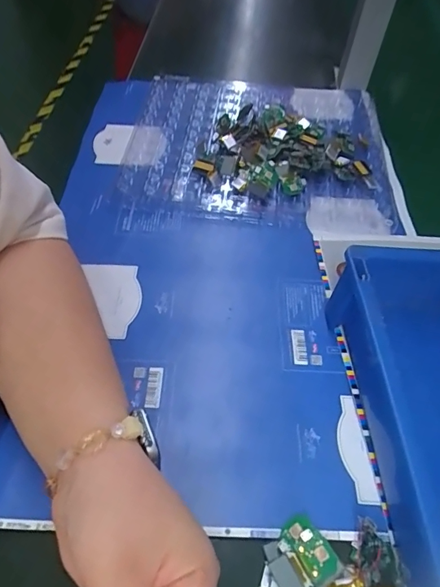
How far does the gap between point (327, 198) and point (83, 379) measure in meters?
0.316

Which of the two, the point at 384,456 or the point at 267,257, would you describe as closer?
the point at 384,456

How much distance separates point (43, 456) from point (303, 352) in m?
0.202

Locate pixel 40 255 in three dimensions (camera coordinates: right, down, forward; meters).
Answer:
(-0.132, -0.028, 0.319)

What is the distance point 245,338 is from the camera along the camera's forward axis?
36.2 centimetres

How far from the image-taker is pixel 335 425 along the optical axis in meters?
0.319

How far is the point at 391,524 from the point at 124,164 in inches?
16.35

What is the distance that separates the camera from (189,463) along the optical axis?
0.298 meters

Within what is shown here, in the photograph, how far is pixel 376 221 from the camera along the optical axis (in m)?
0.449

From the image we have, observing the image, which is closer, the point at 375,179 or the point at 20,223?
the point at 20,223

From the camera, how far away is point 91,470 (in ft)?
0.723

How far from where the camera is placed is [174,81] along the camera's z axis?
1.885 ft

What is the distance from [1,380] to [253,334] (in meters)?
0.191

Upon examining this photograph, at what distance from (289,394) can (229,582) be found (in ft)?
0.422

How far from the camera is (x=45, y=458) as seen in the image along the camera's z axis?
0.855 ft

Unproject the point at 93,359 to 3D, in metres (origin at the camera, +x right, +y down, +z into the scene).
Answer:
(-0.083, 0.043, 0.286)

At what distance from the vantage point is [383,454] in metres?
0.306

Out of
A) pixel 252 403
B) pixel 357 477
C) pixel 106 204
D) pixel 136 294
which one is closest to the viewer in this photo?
pixel 357 477

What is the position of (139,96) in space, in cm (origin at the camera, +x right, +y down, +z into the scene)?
(-10.7, -25.9, 56.9)

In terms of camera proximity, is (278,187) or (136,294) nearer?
(136,294)

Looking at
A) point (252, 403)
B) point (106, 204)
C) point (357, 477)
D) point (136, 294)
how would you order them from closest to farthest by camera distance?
1. point (357, 477)
2. point (252, 403)
3. point (136, 294)
4. point (106, 204)

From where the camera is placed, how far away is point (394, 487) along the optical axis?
0.294m

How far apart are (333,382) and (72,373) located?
0.633ft
